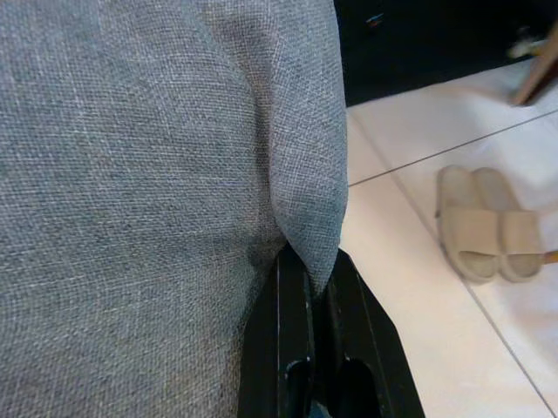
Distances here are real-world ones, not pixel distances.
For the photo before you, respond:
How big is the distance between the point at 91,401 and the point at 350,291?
0.058 m

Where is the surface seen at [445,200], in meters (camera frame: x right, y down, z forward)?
(0.339, -0.007, 0.721)

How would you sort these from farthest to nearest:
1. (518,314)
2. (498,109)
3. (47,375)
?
(498,109) > (518,314) > (47,375)

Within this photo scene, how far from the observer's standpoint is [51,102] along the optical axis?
73 mm

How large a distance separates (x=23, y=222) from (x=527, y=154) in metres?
0.987

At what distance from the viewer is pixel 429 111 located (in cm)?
85.3

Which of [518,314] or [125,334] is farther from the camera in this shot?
[518,314]

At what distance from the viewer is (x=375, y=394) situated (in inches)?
2.39

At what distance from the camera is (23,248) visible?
6.9cm

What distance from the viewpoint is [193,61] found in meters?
0.092

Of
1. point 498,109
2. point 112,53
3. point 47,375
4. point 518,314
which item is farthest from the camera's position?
point 498,109

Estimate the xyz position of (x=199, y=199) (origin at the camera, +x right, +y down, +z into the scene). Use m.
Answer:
(-0.020, -0.001, 0.088)

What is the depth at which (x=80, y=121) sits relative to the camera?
0.078m

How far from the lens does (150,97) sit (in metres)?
0.085

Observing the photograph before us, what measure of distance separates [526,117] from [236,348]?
3.359ft

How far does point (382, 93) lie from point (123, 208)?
0.833 meters

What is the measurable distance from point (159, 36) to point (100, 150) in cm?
3.5

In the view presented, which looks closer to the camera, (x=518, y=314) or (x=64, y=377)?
(x=64, y=377)

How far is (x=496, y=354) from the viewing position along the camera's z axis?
613 millimetres

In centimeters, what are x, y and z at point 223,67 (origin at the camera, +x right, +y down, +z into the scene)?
(-1.5, -3.7, 9.5)

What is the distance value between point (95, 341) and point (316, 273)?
48 mm

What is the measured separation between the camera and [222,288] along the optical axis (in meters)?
0.089
